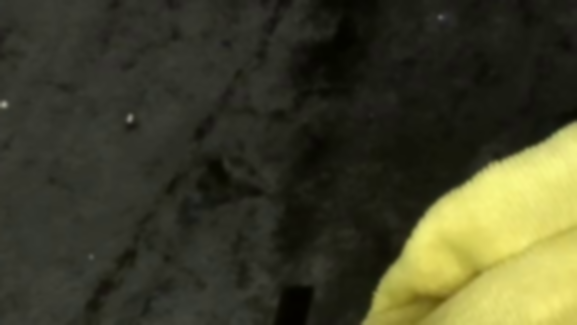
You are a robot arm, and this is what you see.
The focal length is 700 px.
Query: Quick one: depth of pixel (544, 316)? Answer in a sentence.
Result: The camera is separated from pixel (544, 316) by 15.1 cm.
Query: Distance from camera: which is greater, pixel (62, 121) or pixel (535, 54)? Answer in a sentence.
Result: As for pixel (62, 121) and pixel (535, 54), the farther away is pixel (62, 121).
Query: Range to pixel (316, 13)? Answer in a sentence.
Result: The photo places pixel (316, 13) at a depth of 20.6 cm.
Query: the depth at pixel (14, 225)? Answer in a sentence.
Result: Relative to the camera, pixel (14, 225) sits at a depth of 23.8 cm.
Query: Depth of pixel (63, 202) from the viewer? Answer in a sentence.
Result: The depth at pixel (63, 202) is 23.3 cm.
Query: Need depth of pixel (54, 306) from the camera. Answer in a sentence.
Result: From where the picture was taken, pixel (54, 306) is about 24.2 cm away.
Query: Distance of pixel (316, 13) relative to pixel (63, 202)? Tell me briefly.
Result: Straight-line distance, pixel (63, 202) to pixel (316, 13): 10.2 cm.
